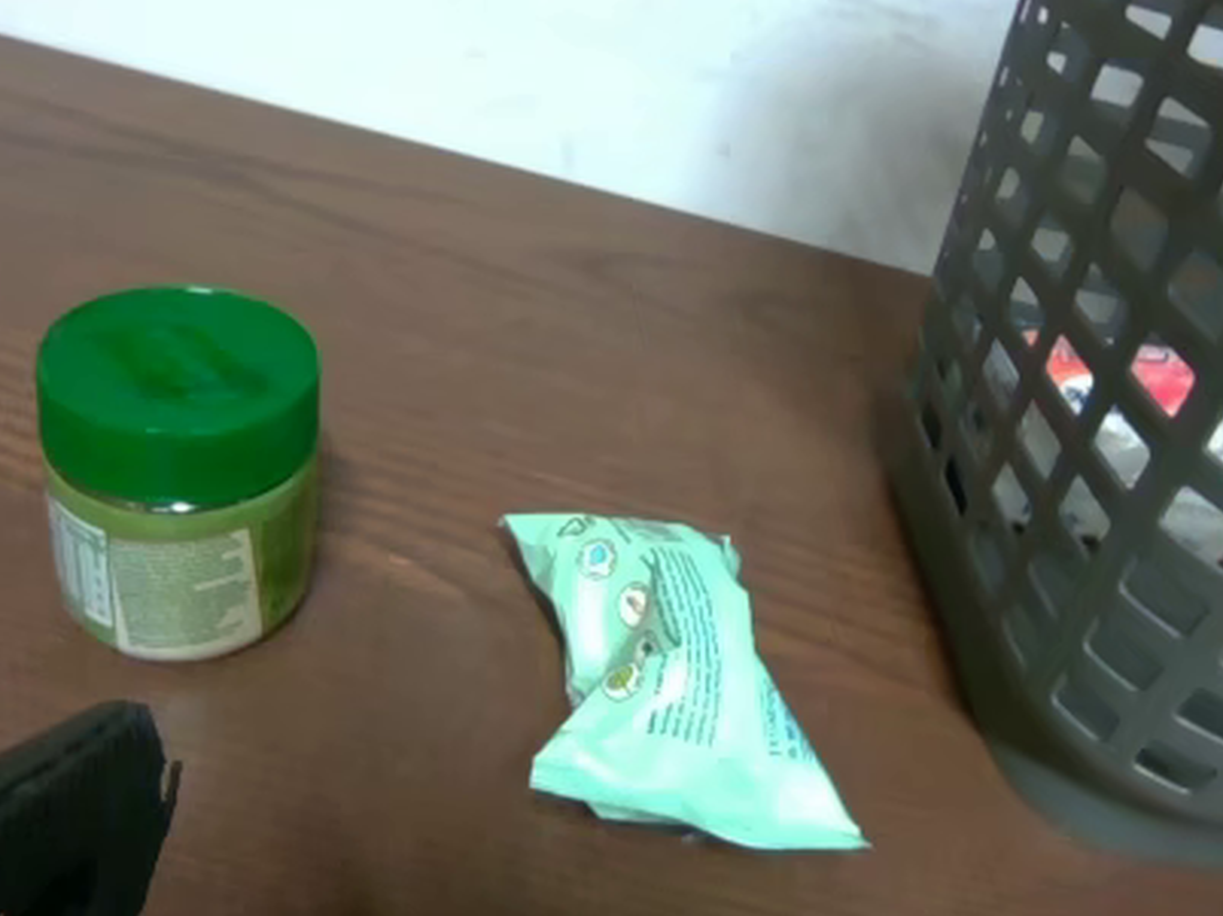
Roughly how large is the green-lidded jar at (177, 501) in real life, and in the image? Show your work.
Physical span ≈ 9.9 cm
Endpoints: (177, 287), (177, 658)
Span in pixels = 658 - 287 = 371 px
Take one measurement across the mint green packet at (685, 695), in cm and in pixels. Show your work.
Physical span ≈ 8.6 cm
Endpoints: (667, 523), (700, 829)
Span in pixels = √((700 - 667)² + (829 - 523)²) = 308 px
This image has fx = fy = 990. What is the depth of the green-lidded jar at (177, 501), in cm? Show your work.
Distance = focal length · physical span / span in pixels = 990 · 9.9 / 371 = 26.4 cm
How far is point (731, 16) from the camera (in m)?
0.547
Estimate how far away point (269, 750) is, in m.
0.255
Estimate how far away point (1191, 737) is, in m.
0.091
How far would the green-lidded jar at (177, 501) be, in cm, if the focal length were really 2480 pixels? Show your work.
Distance = focal length · physical span / span in pixels = 2480 · 9.9 / 371 = 66.2 cm
